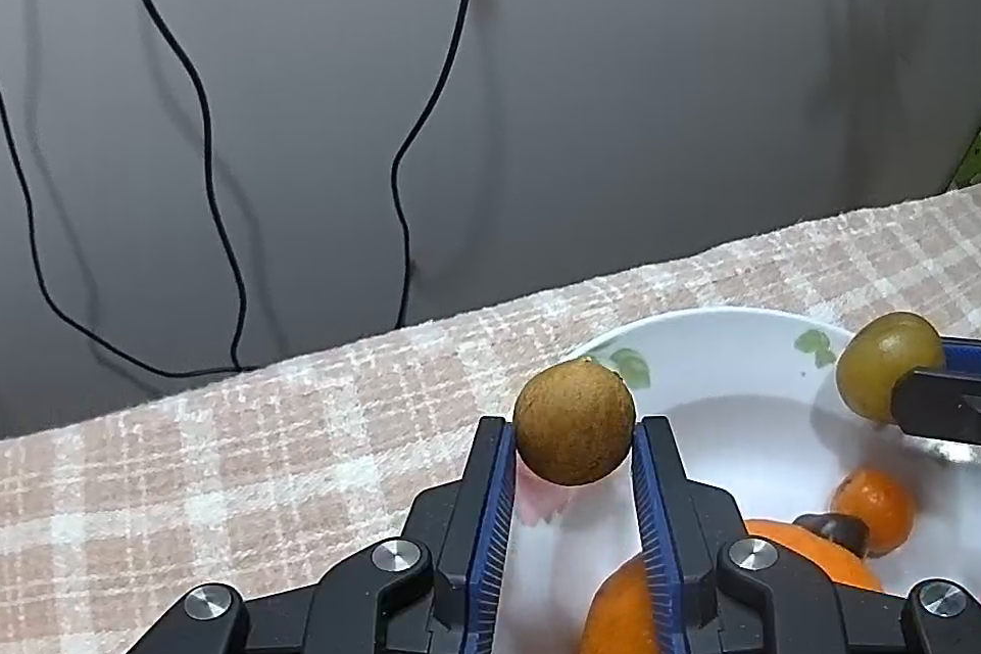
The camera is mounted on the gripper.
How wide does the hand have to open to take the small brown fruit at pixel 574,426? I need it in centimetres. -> roughly 2.4 cm
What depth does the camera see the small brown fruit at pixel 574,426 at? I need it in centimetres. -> 11.6 cm, roughly.
